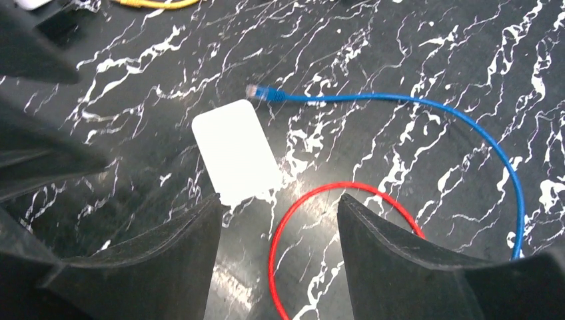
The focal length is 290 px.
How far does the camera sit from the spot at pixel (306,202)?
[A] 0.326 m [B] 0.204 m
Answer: [A] 0.326 m
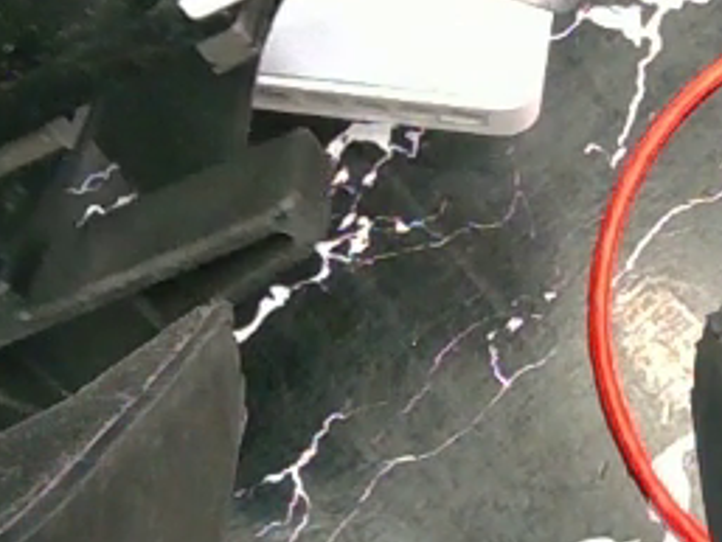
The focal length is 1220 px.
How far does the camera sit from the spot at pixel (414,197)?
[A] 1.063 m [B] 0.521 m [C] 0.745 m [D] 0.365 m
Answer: [D] 0.365 m
